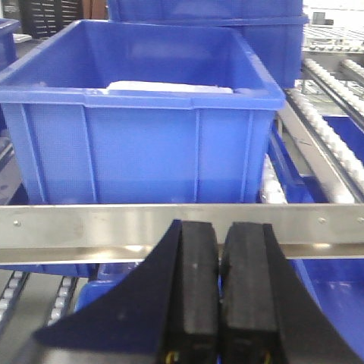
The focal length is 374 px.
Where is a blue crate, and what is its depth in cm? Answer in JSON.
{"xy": [136, 114], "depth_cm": 45.2}
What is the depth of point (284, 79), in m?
0.949
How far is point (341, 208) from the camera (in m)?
0.519
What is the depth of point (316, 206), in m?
0.517
